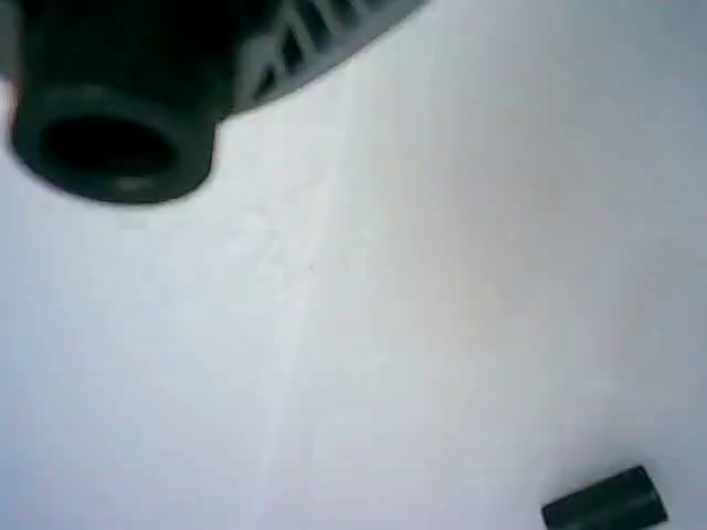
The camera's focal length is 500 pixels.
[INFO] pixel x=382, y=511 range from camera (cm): 27
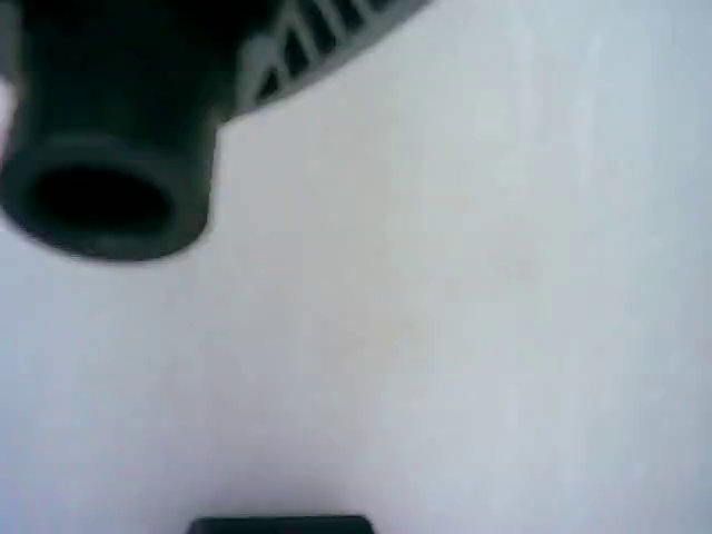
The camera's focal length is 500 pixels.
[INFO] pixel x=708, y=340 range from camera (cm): 19
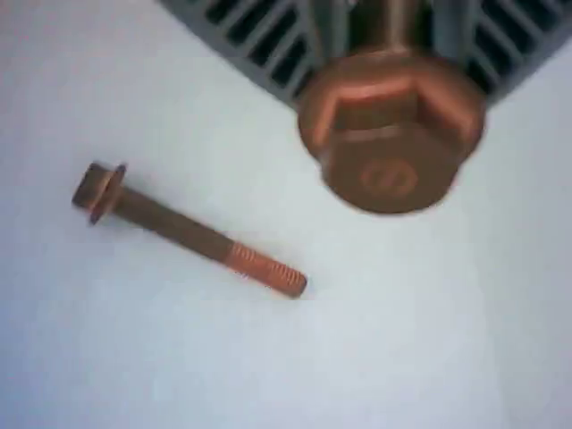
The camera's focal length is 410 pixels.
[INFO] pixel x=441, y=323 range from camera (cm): 26
